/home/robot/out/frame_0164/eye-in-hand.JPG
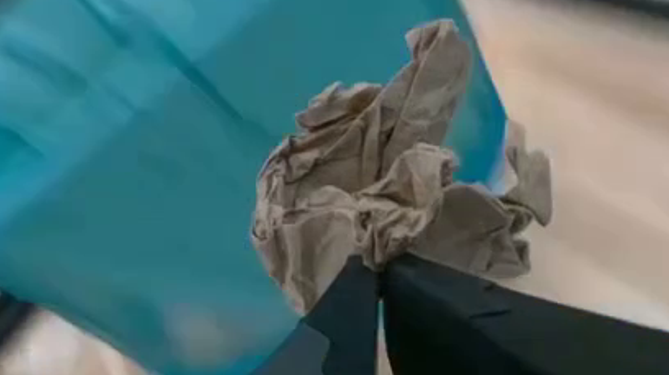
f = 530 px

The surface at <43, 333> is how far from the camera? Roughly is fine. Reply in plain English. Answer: About 62 centimeters from the camera.
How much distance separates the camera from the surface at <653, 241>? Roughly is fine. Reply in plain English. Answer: Roughly 34 centimeters from the viewpoint.
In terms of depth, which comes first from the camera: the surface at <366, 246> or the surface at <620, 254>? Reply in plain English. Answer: The surface at <366, 246> sits closer.
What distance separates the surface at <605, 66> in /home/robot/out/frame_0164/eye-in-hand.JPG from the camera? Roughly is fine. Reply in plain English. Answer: I'd say 42 centimeters.
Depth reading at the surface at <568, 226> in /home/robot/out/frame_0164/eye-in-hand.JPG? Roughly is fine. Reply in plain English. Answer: Its depth is about 37 centimeters.
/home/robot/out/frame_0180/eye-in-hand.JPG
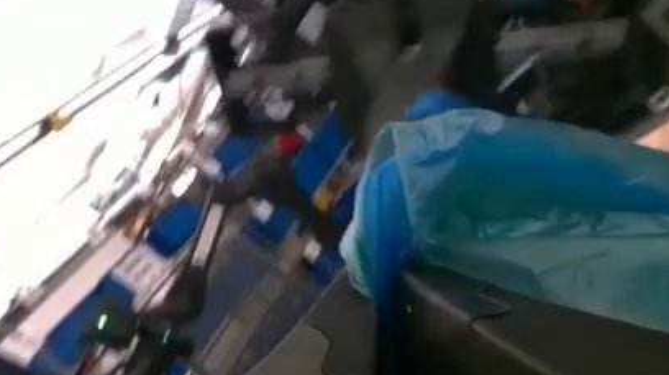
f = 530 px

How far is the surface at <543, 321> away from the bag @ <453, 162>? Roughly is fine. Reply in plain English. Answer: I get 4 centimeters.
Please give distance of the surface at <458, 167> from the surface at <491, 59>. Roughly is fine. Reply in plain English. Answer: Approximately 13 centimeters.
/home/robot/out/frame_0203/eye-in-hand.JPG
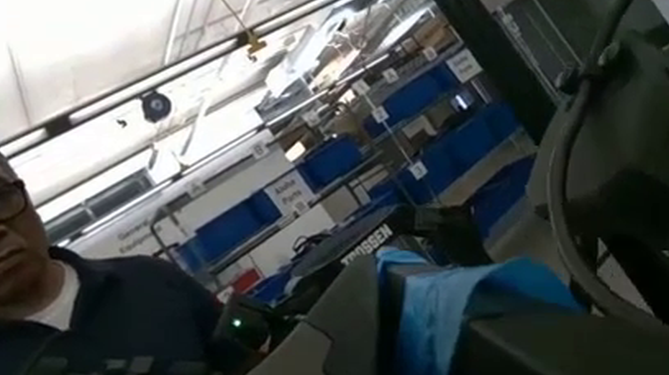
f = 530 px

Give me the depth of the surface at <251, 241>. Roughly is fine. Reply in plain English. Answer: Somewhere near 328 centimeters.
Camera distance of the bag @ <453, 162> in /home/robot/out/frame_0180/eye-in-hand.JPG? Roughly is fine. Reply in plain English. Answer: Maybe 10 centimeters.
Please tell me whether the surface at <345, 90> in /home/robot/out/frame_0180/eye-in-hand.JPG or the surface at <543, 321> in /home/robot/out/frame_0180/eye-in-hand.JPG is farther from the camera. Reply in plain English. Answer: The surface at <345, 90> in /home/robot/out/frame_0180/eye-in-hand.JPG is deeper.
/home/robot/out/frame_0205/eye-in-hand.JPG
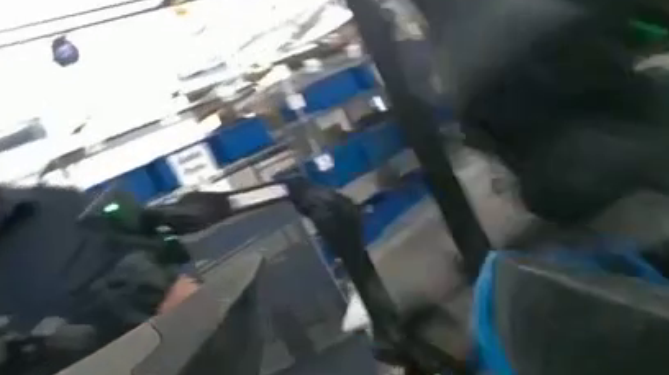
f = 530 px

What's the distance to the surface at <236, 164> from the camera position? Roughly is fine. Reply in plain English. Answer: Somewhere near 359 centimeters.
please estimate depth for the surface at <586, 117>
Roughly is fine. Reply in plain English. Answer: Estimated at 17 centimeters.
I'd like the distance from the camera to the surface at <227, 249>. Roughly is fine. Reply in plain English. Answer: Roughly 193 centimeters.
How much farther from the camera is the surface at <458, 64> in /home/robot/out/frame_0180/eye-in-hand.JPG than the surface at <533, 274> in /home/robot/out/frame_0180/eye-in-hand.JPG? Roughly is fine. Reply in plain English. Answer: The surface at <458, 64> in /home/robot/out/frame_0180/eye-in-hand.JPG is farther by 10 centimeters.
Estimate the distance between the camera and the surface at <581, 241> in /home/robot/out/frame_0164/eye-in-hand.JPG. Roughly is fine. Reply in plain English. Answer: I'd estimate 36 centimeters.
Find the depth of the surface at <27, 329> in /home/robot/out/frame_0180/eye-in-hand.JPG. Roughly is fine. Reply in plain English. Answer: Around 296 centimeters.
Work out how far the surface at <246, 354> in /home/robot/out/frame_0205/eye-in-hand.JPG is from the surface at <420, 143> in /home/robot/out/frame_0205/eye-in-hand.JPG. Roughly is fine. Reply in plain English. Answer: About 61 centimeters, straight-line.
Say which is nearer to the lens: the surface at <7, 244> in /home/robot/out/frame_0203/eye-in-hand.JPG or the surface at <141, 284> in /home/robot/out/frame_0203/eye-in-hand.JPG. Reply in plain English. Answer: The closer one is the surface at <7, 244> in /home/robot/out/frame_0203/eye-in-hand.JPG.
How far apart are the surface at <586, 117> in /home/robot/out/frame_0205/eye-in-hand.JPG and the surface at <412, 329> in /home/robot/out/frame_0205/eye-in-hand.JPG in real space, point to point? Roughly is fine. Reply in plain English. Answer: Best guess: 78 centimeters.
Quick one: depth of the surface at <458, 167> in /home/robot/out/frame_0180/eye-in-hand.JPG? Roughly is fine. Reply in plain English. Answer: Somewhere near 10 centimeters.
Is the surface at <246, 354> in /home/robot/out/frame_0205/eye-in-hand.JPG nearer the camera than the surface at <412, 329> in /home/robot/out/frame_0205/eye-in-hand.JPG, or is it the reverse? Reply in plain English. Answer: Pretty sure it's the surface at <246, 354> in /home/robot/out/frame_0205/eye-in-hand.JPG.
